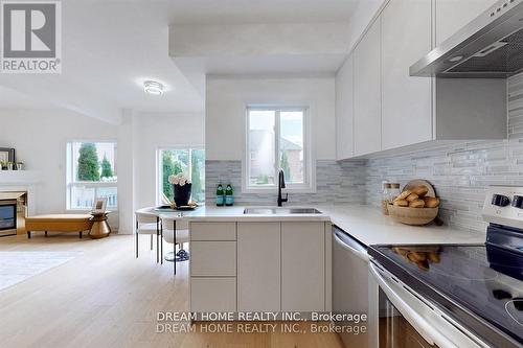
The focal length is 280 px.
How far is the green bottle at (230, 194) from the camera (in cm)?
289.1
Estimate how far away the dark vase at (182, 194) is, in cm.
300.0
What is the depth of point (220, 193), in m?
2.889
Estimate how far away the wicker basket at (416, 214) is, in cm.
165.3
